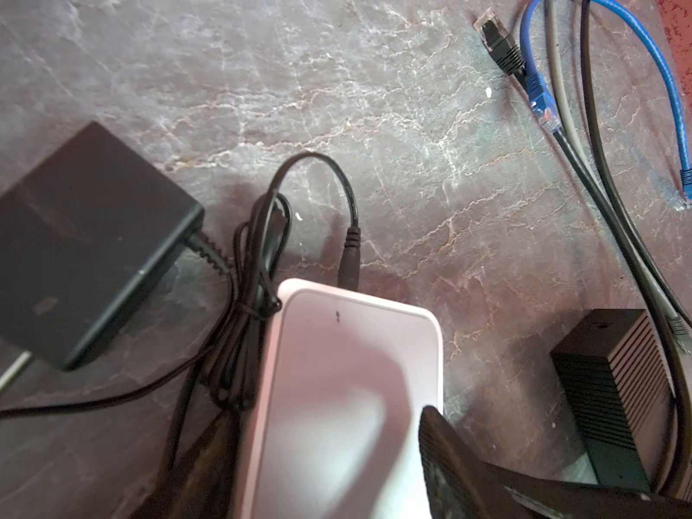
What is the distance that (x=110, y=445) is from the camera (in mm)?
82

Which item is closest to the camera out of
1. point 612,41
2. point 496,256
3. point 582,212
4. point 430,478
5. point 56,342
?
point 56,342

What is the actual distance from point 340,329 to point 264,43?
0.122m

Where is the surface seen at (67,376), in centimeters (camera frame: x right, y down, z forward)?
(-8.0, 3.1, 8.0)

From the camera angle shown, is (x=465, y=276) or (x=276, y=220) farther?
(x=465, y=276)

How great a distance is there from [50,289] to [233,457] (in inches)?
2.55

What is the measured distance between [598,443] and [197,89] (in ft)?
0.901

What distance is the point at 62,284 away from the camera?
0.209 feet

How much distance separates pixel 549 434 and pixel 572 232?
135 mm

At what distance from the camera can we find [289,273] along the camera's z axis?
11.7 centimetres

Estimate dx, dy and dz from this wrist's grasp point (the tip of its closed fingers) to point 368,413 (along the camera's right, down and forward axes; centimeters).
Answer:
(1.4, -0.3, 0.2)

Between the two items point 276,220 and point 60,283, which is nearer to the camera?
point 60,283

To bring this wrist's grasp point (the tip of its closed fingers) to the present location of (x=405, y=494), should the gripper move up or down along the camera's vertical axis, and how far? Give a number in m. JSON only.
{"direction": "down", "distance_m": 0.022}

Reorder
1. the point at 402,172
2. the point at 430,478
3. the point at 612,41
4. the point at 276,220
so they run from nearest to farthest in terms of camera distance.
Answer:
the point at 430,478 < the point at 276,220 < the point at 402,172 < the point at 612,41

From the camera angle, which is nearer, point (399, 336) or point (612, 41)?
point (399, 336)

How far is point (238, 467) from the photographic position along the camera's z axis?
8.6cm

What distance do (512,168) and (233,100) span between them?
18.2 cm

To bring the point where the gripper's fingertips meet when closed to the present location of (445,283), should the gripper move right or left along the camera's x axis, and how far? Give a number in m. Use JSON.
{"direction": "right", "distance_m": 0.058}

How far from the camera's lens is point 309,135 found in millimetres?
132

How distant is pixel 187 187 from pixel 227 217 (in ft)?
0.056

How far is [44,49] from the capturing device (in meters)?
0.089

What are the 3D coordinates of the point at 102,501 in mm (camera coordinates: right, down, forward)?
(-69, 64, 79)

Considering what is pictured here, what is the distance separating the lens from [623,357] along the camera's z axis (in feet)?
0.576

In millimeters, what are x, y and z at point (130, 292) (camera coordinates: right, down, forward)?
(-54, 8, 70)

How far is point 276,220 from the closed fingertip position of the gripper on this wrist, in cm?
6.9

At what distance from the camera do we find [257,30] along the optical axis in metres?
0.128

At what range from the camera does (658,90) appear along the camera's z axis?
385 millimetres
